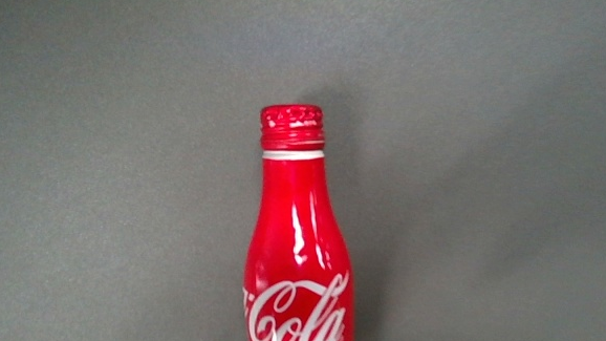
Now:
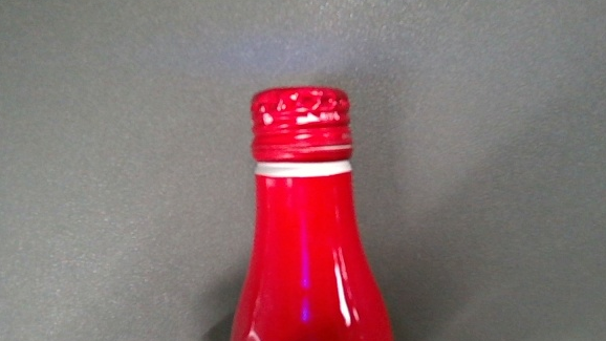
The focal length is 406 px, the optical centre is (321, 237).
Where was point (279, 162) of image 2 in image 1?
[278, 150]
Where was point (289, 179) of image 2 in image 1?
[284, 161]
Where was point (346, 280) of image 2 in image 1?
[319, 225]
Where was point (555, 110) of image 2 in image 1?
[462, 119]
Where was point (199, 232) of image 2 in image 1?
[219, 200]
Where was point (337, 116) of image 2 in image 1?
[314, 123]
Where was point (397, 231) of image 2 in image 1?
[357, 200]
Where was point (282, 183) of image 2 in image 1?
[280, 163]
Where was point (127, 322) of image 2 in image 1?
[165, 265]
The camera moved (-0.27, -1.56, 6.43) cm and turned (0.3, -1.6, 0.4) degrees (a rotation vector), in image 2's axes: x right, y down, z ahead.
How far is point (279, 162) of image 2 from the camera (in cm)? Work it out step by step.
Match in image 1: (278, 150)
Lens distortion: small
Without the rotation = (278, 150) rotated by (-0.3, 1.6, -0.4) degrees = (289, 153)
Disparity in x = 289 - 279 = 10 px
Pixels from centre = 289 - 321 = -32 px
Depth = (focal length * move right - pixels from centre * move ahead) / disparity = (406 * (-0.27) - (-32) * 6.43) / 10 = (-109.62 - (-205.76)) / 10 = 96.14 / 10 = 9.6 cm
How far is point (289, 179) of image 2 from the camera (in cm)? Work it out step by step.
Match in image 1: (284, 161)
Lens distortion: small
Without the rotation = (284, 161) rotated by (-0.3, 1.6, -0.4) degrees = (295, 164)
Disparity in y = 164 - 179 = -15 px
Pixels from centre = 164 - 237 = -73 px
Depth = (focal length * move down - pixels from centre * move ahead) / disparity = (406 * (-1.56) - (-73) * 6.43) / (-15) = (-633.36 - (-469.39)) / (-15) = -163.97 / (-15) = 10.9 cm
